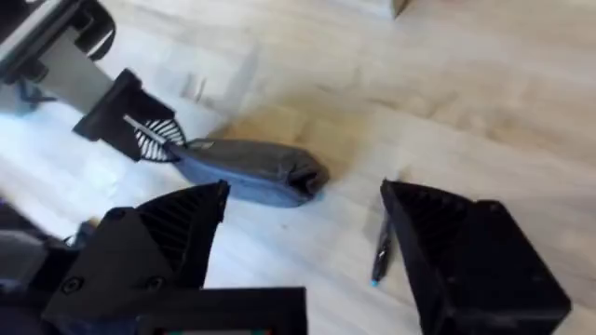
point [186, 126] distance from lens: 587 millimetres
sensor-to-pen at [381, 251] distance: 436 millimetres
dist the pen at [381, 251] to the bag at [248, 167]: 200 millimetres
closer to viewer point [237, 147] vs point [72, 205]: Point [237, 147]
